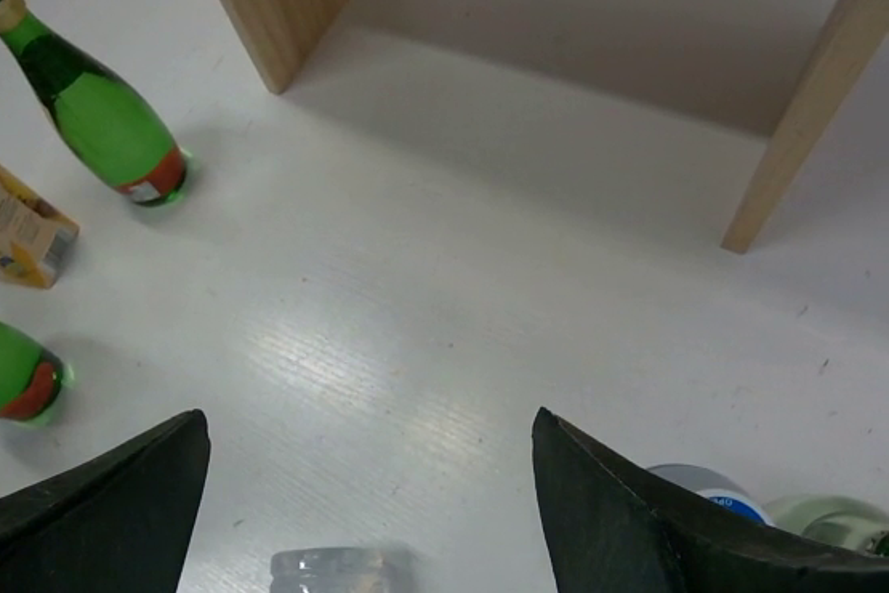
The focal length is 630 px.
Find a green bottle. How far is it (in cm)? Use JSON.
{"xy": [100, 116], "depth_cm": 44.1}
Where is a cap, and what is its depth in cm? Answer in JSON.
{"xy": [0, 8], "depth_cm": 36.9}
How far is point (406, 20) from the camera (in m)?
0.542
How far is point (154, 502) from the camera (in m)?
0.117
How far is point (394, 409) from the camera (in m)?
0.425
